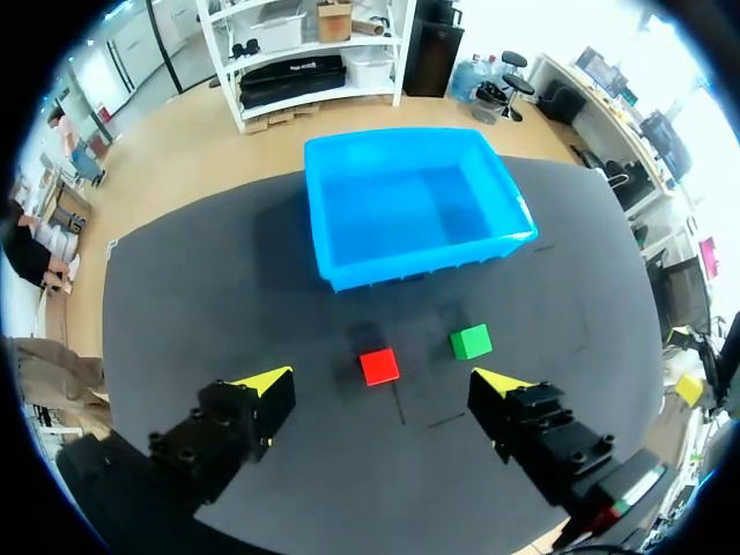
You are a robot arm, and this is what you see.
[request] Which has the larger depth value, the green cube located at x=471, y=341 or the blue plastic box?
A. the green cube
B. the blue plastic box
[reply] B.
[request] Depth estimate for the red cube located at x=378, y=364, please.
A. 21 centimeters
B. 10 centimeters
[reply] A.
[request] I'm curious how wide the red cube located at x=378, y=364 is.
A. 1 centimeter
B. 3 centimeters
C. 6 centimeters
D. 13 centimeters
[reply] B.
